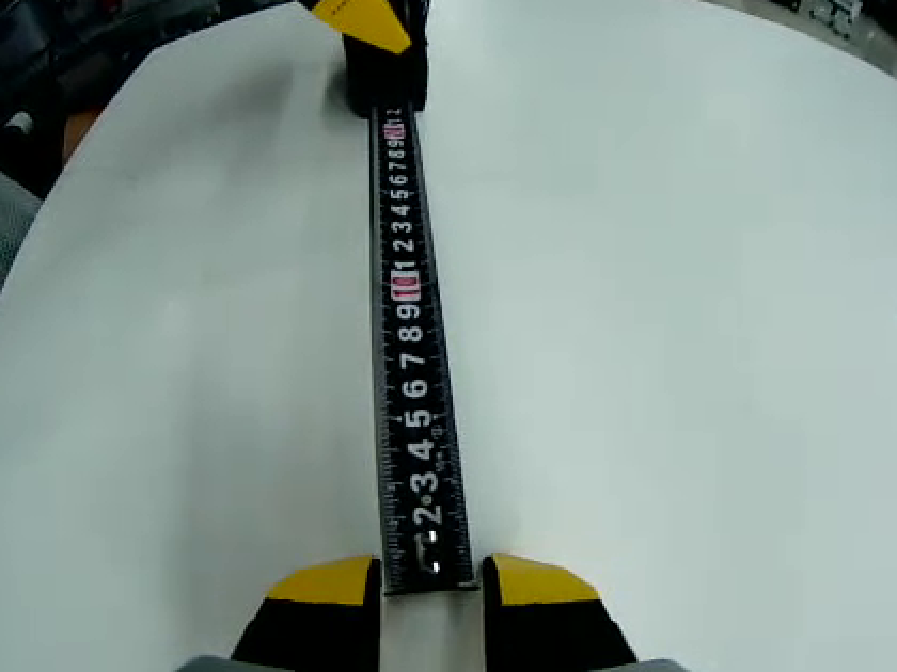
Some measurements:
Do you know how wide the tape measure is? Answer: 23 mm
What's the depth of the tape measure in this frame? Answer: 120 mm
